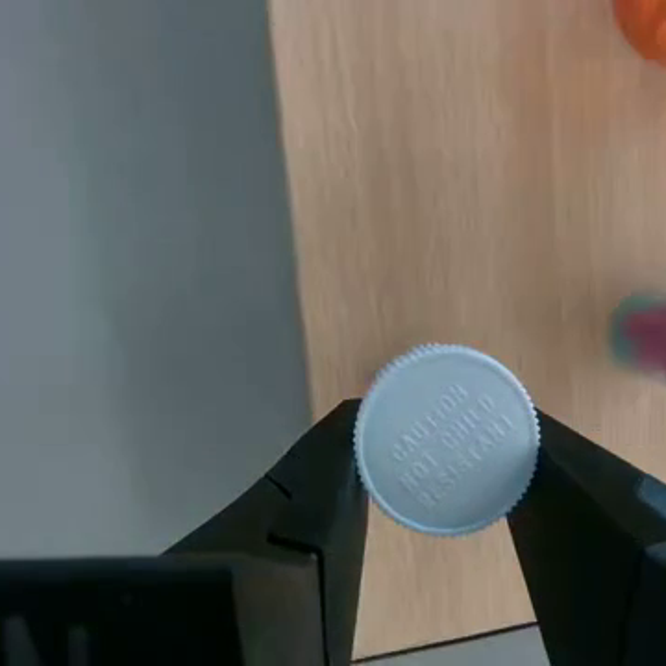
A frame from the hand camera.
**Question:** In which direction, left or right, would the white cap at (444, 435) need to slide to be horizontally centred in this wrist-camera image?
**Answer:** Left.

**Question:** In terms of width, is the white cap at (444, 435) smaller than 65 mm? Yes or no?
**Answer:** Yes.

